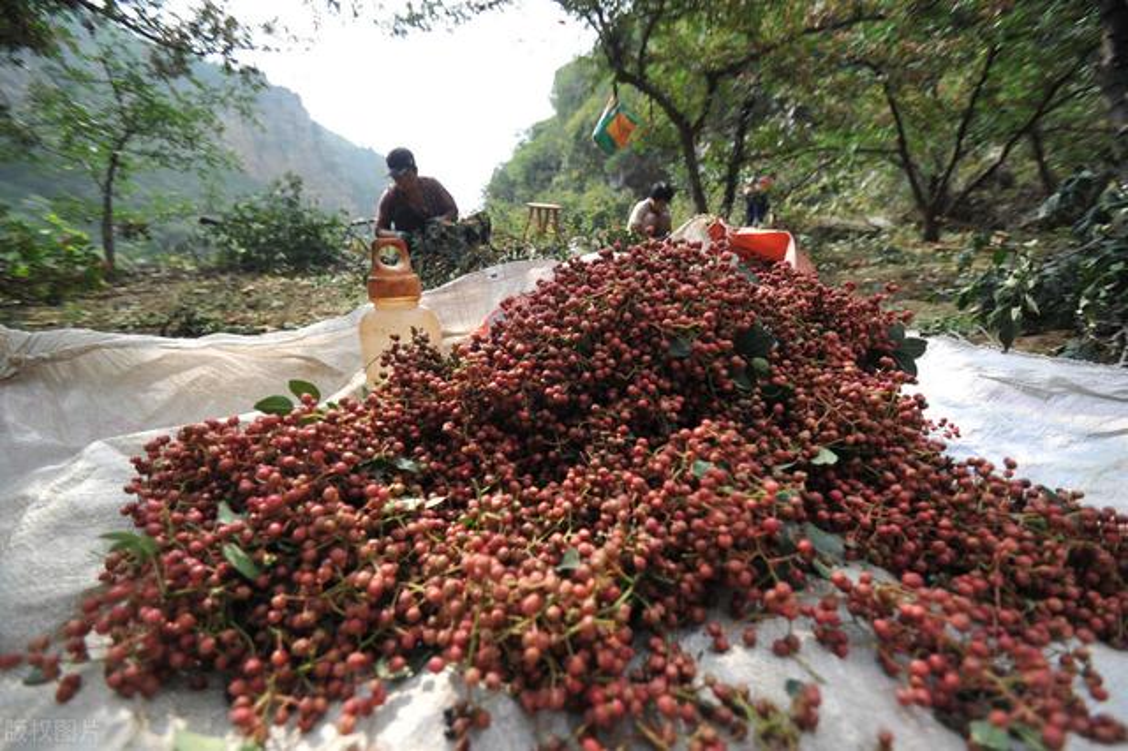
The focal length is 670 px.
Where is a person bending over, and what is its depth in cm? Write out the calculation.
Pixel: (429, 223)
Edges: (386, 159), (467, 272)
Size in pixels = √((467 − 386)² + (272 − 159)²) = 139 px
Actual size ≈ 104.0 cm
Depth = focal length × actual size ÷ size in pixels = 670 × 104.0 ÷ 139 = 501.3 cm
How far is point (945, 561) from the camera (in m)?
1.79
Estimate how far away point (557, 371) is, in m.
2.01
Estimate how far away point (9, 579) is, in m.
1.84
